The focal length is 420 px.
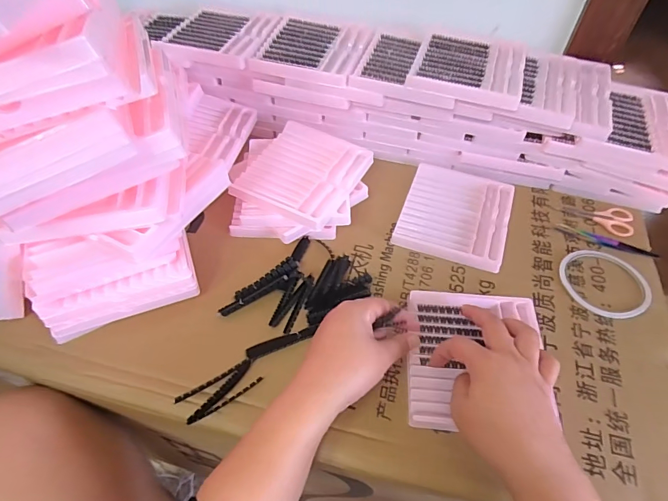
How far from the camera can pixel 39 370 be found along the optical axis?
42.2 centimetres

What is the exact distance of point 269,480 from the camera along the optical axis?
0.30 meters

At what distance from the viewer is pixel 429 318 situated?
0.46m

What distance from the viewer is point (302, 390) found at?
1.083ft

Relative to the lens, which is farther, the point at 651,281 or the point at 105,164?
the point at 651,281

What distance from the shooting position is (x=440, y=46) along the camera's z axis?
55.5 cm

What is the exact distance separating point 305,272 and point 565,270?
30.8cm

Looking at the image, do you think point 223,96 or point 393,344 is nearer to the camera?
point 393,344

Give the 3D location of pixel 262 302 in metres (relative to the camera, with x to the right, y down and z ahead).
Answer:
(-0.079, 0.058, 0.459)

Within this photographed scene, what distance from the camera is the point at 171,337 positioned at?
437mm

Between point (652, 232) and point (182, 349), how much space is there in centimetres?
143.6

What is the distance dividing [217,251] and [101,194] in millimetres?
172

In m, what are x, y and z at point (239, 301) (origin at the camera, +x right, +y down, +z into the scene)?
(-0.104, 0.056, 0.456)

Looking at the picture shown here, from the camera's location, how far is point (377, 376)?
14.31 inches

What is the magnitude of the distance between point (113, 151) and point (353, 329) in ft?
0.77

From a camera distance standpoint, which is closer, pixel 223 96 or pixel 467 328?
pixel 467 328

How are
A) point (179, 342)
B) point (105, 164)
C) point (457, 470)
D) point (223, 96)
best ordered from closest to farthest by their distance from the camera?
point (105, 164), point (457, 470), point (179, 342), point (223, 96)

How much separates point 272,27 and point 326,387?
1.667 feet

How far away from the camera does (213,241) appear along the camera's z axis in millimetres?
512

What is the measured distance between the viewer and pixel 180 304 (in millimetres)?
455

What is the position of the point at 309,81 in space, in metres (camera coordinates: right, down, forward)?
(-0.031, -0.218, 0.538)

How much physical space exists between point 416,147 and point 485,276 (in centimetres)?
21.0

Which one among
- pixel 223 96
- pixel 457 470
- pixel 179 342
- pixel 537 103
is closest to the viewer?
pixel 457 470
